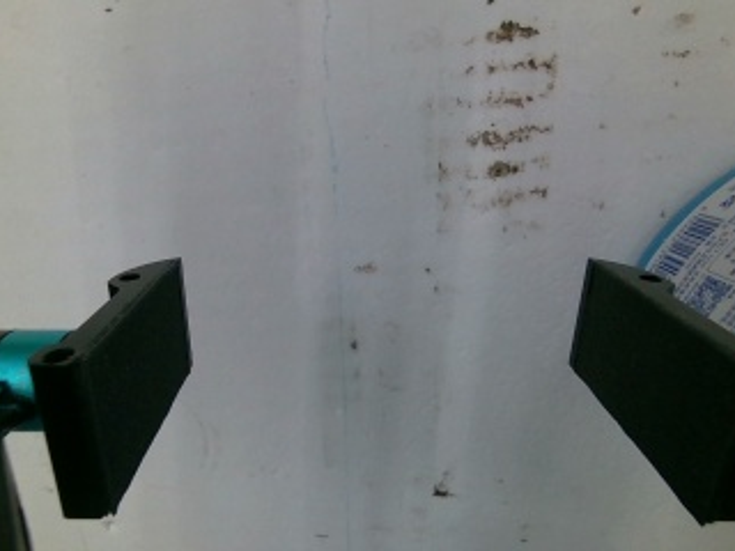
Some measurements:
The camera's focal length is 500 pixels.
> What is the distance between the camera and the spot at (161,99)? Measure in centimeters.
17.9 centimeters.
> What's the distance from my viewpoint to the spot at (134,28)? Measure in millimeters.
174 millimeters.
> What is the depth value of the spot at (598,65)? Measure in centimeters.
17.3 centimeters.
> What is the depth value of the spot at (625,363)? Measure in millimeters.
92 millimeters.
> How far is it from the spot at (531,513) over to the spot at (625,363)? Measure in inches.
6.0 inches.
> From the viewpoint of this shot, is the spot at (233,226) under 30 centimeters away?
Yes.
